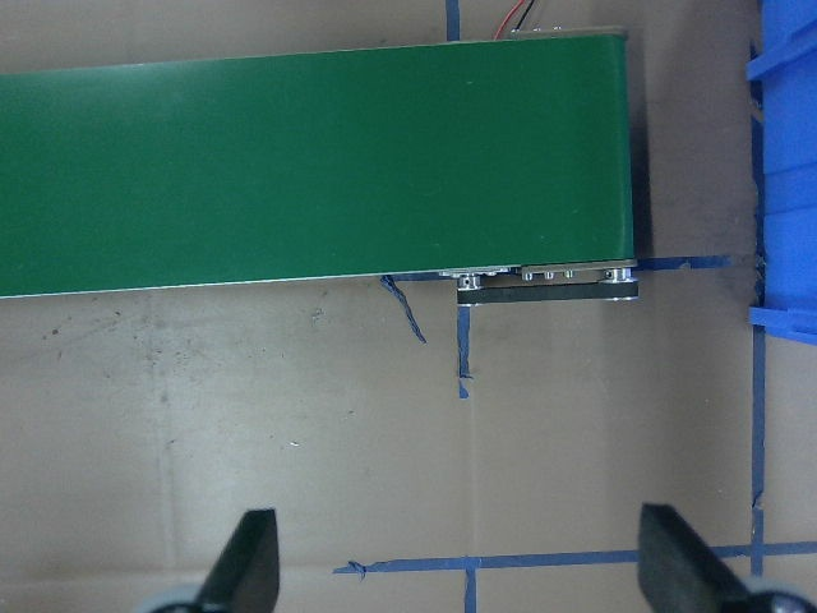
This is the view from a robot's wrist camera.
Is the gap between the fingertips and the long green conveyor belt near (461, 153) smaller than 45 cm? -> yep
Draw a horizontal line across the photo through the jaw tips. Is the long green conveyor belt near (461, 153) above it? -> yep
